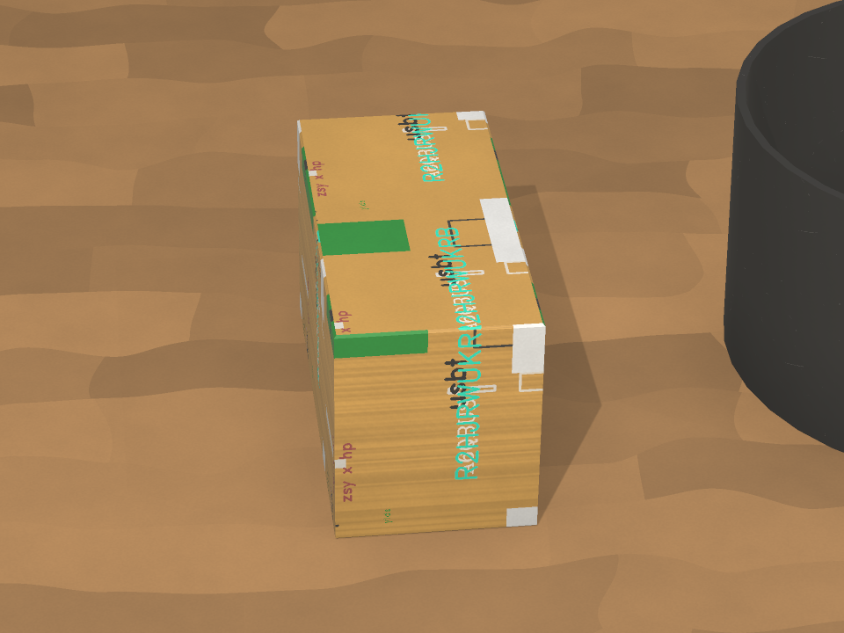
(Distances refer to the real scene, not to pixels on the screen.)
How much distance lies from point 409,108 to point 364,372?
284 millimetres

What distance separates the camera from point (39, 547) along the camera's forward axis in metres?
0.865

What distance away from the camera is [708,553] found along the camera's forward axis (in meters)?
0.866

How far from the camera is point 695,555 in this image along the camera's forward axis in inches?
34.08

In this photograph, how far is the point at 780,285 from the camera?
0.902 m

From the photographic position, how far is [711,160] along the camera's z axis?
1.070 meters

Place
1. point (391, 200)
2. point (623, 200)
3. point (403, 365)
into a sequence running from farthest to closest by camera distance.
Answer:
point (623, 200) > point (391, 200) > point (403, 365)

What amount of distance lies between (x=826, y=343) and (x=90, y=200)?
0.299 meters

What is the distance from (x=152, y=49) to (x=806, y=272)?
358 millimetres

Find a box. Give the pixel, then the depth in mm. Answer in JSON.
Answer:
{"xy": [418, 325], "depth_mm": 832}

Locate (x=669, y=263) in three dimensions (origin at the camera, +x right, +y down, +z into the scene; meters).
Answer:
(0.090, -0.019, 1.007)

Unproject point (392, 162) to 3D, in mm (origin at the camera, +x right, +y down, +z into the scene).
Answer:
(-10, -51, 913)

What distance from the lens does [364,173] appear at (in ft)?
2.975

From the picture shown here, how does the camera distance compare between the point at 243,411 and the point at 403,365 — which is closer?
the point at 403,365

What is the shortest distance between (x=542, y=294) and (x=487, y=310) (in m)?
0.152

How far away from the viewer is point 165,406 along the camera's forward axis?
0.929 m

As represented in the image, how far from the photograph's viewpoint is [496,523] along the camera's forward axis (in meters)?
0.874

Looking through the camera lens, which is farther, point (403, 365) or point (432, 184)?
point (432, 184)
